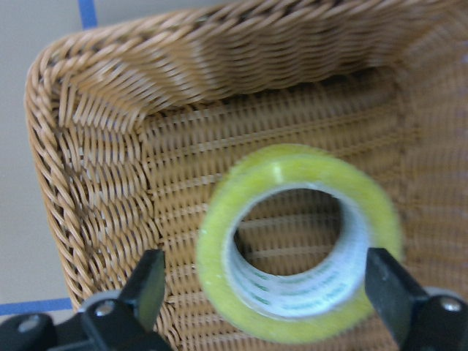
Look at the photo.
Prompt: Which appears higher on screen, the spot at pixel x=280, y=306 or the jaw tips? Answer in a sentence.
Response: In the picture, the jaw tips appear higher than the spot at pixel x=280, y=306.

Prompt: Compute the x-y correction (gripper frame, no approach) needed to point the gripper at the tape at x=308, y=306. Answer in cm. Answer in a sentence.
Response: Aligning the claw with the tape at x=308, y=306 in the end effector's frame takes 2.7 cm right and 4.3 cm down.

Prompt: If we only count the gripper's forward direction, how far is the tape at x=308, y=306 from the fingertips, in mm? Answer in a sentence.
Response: In the pointing direction, the distance still to close between the jaws and the tape at x=308, y=306 is 28 mm.

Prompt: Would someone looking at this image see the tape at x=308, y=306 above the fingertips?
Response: No.

